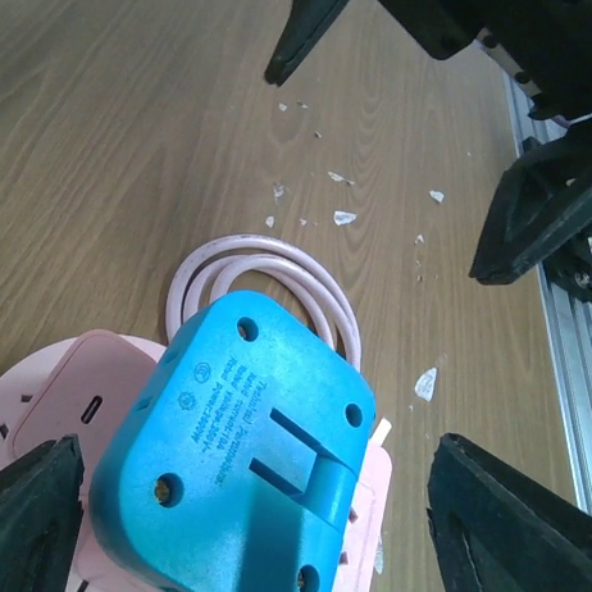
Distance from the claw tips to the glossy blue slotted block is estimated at 0.6cm.
